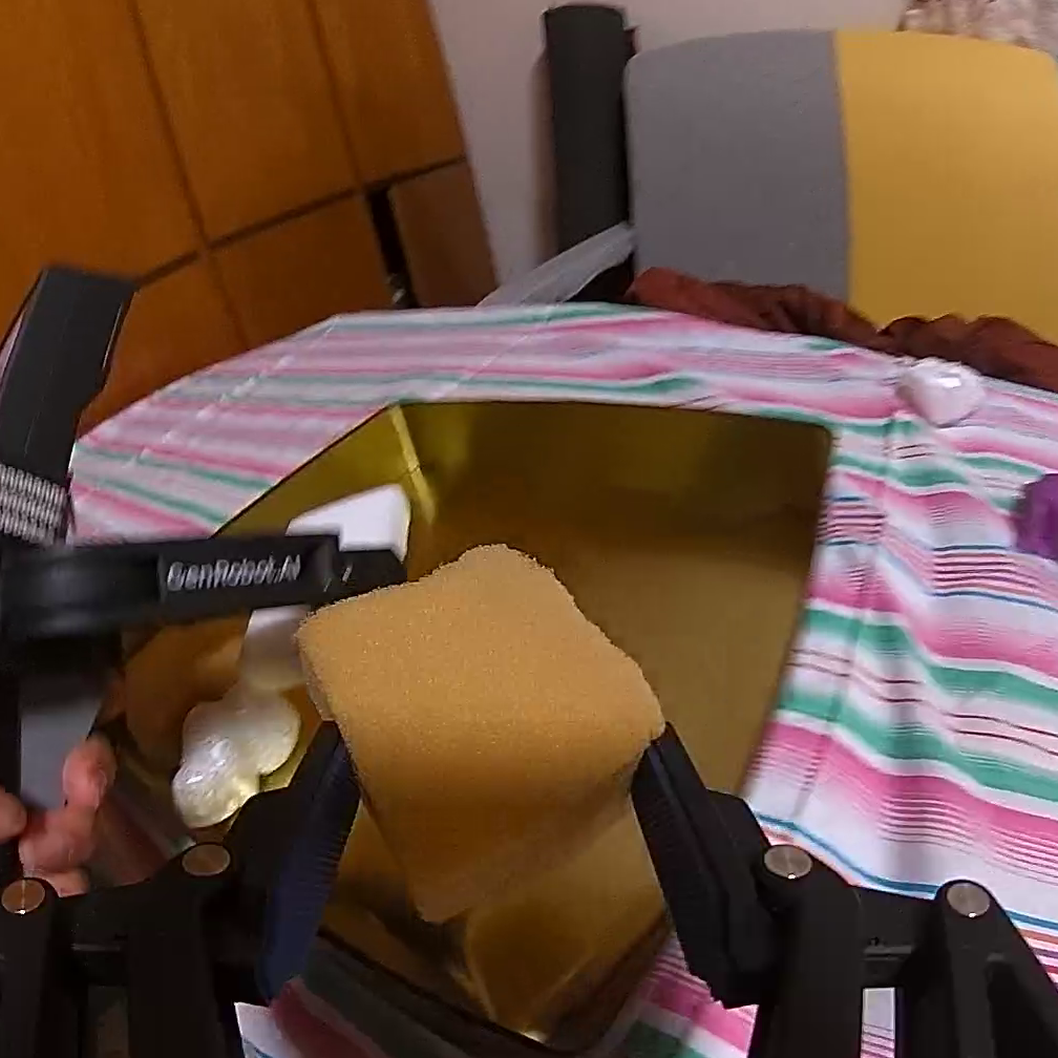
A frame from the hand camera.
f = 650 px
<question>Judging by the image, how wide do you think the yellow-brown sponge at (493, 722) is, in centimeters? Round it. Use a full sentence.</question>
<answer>The real width of the yellow-brown sponge at (493, 722) is roughly 5 centimeters.</answer>
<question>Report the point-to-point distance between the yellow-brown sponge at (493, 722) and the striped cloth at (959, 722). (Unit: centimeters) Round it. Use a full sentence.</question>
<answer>distance from the yellow-brown sponge at (493, 722) to the striped cloth at (959, 722) is roughly 19 centimeters</answer>
